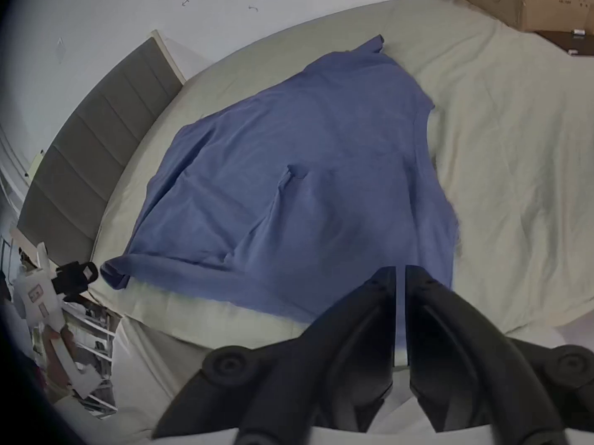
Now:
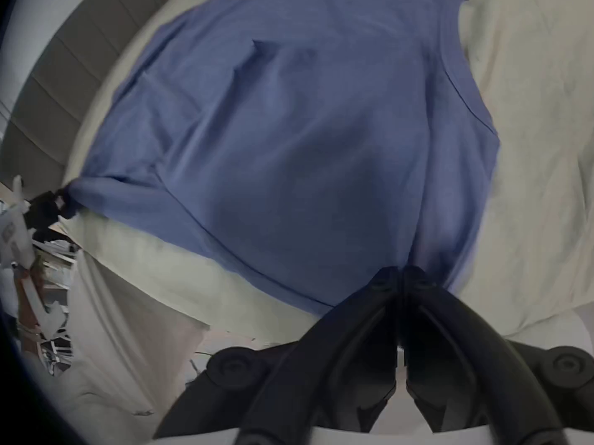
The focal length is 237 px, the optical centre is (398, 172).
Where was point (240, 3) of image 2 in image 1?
[259, 120]
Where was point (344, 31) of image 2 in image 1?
[349, 154]
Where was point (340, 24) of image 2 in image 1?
[345, 147]
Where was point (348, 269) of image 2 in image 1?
hidden
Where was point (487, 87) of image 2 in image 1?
[450, 184]
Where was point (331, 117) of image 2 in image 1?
[352, 221]
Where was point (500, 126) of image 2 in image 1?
[460, 210]
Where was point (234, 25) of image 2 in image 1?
[260, 143]
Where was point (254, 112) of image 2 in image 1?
[297, 219]
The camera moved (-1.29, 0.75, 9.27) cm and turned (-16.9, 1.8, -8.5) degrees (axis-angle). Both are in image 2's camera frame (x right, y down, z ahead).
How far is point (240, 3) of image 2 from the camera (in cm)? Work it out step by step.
In image 1: (259, 120)
Lens distortion: too large to triangulate
Estimated depth ≈ 24.4 cm
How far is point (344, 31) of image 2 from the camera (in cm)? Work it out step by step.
In image 1: (349, 154)
Lens distortion: too large to triangulate
Estimated depth ≈ 18.6 cm
